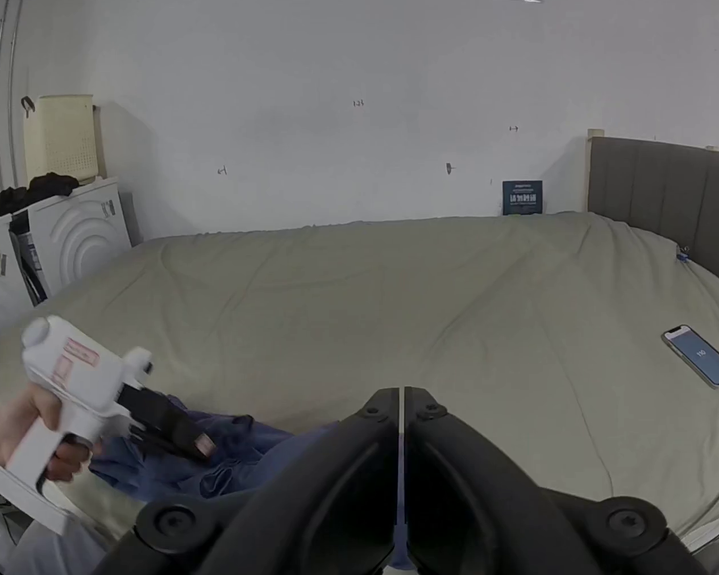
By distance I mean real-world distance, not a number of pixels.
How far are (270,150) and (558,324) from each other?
1217mm

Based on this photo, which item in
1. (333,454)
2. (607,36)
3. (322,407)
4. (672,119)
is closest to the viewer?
(333,454)

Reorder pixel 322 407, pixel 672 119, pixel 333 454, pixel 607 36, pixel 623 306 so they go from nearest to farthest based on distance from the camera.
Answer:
pixel 333 454 → pixel 322 407 → pixel 623 306 → pixel 607 36 → pixel 672 119

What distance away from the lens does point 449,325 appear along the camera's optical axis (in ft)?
1.714

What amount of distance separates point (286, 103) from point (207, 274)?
2.495ft

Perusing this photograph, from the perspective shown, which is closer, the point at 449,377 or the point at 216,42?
the point at 449,377

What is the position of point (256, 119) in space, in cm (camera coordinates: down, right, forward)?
(-68.3, -45.0, 118.4)

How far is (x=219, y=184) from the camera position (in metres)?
1.332

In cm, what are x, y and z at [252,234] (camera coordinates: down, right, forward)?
(-19.9, -42.2, 121.1)

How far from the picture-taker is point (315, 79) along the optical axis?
3.553ft

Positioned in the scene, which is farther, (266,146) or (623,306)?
(266,146)

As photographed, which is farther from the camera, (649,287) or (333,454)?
(649,287)

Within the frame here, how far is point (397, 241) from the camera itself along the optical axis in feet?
3.097

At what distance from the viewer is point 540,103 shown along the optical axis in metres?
0.981

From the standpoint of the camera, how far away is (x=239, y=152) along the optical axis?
1.257m

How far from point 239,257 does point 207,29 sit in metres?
1.068

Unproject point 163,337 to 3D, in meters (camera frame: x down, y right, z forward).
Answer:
(0.107, -0.394, 0.575)

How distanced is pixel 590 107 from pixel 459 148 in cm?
60.8

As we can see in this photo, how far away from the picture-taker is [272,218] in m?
1.361

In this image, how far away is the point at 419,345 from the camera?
0.493m

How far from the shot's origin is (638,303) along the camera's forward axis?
450 millimetres

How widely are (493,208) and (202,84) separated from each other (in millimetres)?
1385

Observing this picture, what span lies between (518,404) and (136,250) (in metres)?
1.476
